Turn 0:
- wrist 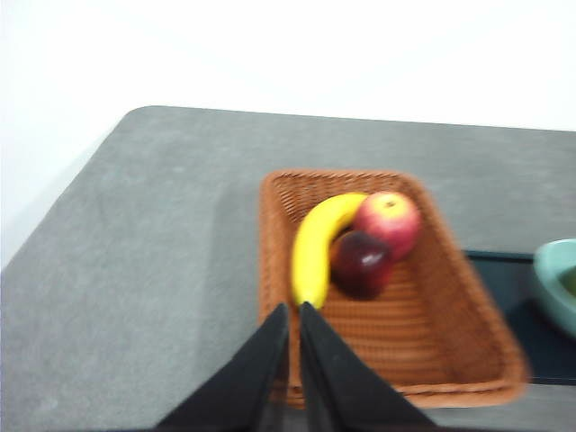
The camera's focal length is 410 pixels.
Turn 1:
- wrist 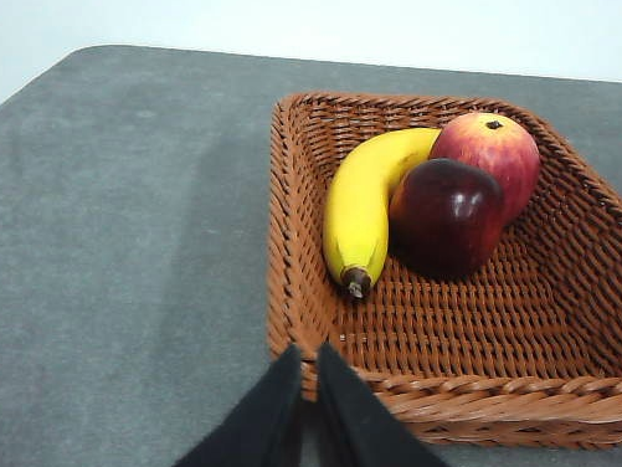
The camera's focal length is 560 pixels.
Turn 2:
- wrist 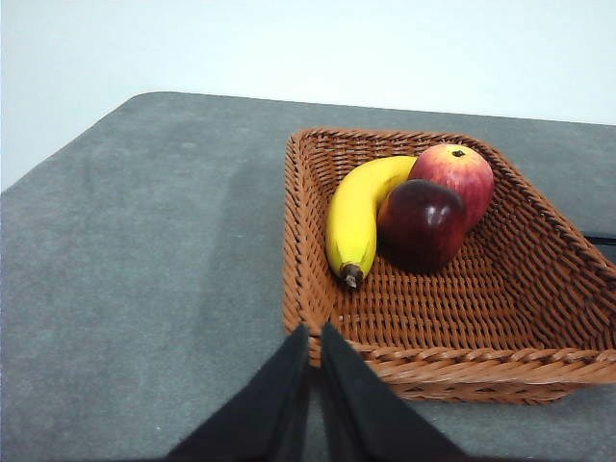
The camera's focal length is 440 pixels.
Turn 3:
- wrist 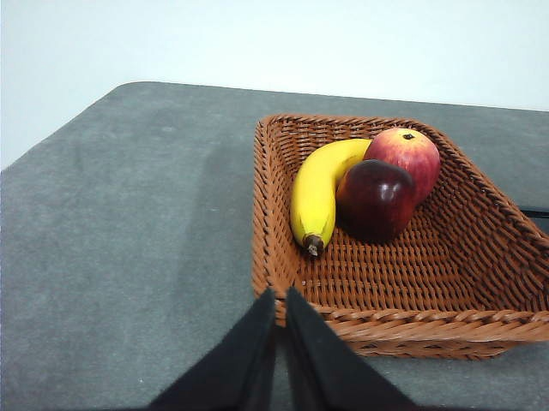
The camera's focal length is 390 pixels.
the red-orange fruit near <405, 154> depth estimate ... 337 millimetres.
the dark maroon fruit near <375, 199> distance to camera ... 301 millimetres.
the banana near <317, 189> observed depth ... 320 millimetres.
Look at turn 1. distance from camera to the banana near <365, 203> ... 319 millimetres.
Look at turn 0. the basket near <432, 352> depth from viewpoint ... 370 millimetres.
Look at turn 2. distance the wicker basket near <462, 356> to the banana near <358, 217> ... 143 millimetres.
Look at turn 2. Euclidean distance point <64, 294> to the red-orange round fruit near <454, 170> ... 296 millimetres.
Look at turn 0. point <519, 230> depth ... 538 millimetres.
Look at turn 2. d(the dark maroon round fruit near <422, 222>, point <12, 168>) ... 775 millimetres.
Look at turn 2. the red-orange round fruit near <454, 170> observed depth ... 338 millimetres.
